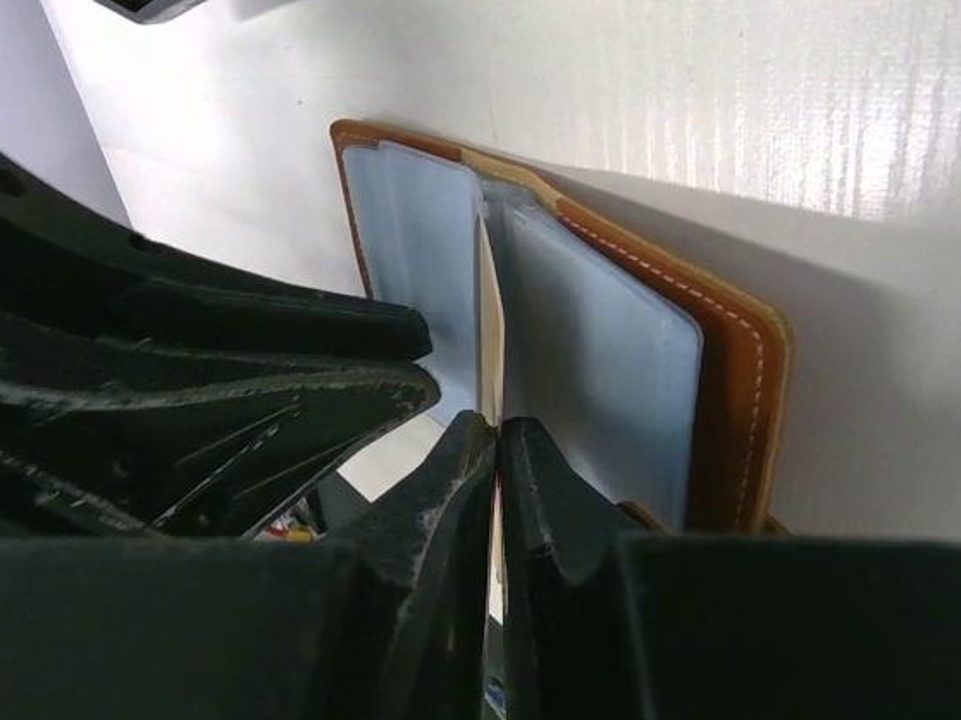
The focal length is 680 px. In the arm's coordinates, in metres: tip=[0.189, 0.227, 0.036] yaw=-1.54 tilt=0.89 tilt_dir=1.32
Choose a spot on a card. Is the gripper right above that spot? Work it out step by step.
Card: at (486, 309)
Spot straight below the gripper: (550, 392)
Offset right in the picture ≈ -0.020 m
Offset up in the picture ≈ 0.015 m
Picture right, in the arm's axes = (cos(yaw), sin(yaw)) = (cos(-1.54), sin(-1.54)) = (0.031, -1.000)
Picture up, in the arm's axes = (-sin(yaw), cos(yaw)) = (1.000, 0.031)
Move = offset right × picture right + offset up × picture up = -0.020 × (0.031, -1.000) + 0.015 × (1.000, 0.031) = (0.014, 0.020) m
Goal = tip + move = (0.189, 0.227) + (0.014, 0.020) = (0.203, 0.247) m
Distance to move = √(0.014² + 0.020²) = 0.024 m
Lined up (within 0.02 m)? 0.024 ≥ 0.02, so no
